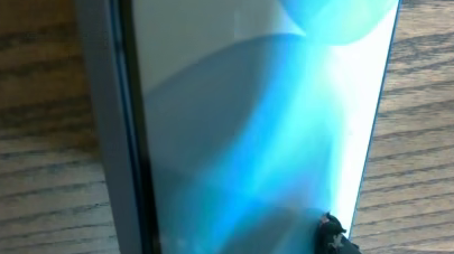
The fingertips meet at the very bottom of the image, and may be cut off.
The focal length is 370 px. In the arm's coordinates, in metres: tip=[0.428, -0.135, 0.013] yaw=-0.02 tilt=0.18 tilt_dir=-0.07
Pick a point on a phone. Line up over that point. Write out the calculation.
Phone: pixel (275, 75)
Where the gripper would land: (221, 204)
Error right in the image ≈ 0.008 m
Error up in the image ≈ 0.048 m
Image right, in the arm's axes = (cos(yaw), sin(yaw)) = (cos(-0.02), sin(-0.02)) = (1.000, -0.020)
Image up, in the arm's axes = (-sin(yaw), cos(yaw)) = (0.020, 1.000)
Move = error right × image right + error up × image up = 0.008 × (1.000, -0.020) + 0.048 × (0.020, 1.000) = (0.009, 0.048) m
Target = tip + move = (0.428, -0.135) + (0.009, 0.048) = (0.437, -0.087) m
Length of the move = √(0.009² + 0.048²) = 0.049 m
Already lined up (within 0.02 m)? 0.049 ≥ 0.02, so no
